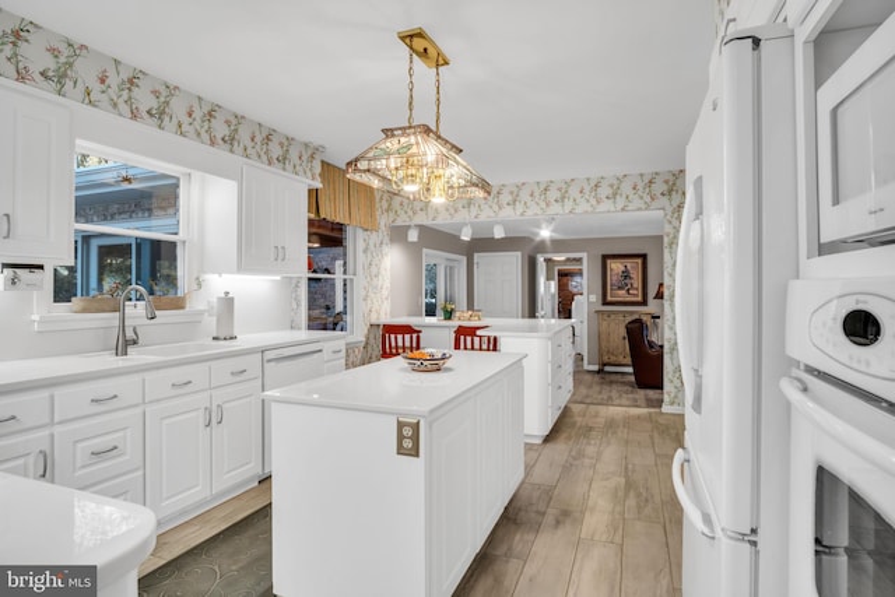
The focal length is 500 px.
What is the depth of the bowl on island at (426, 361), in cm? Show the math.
Edge pixels: (401, 357), (451, 357)
Actual size ≈ 24.1 cm
Apparent size = 451 − 401 = 50 px
Distance = focal length × actual size ÷ apparent size = 500 × 24.1 ÷ 50 = 241.0 cm
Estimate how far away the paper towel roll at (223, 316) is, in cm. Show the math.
Edge pixels: (224, 291), (224, 340)
Actual size ≈ 34.0 cm
Apparent size = 340 − 291 = 49 px
Distance = focal length × actual size ÷ apparent size = 500 × 34.0 ÷ 49 = 346.9 cm
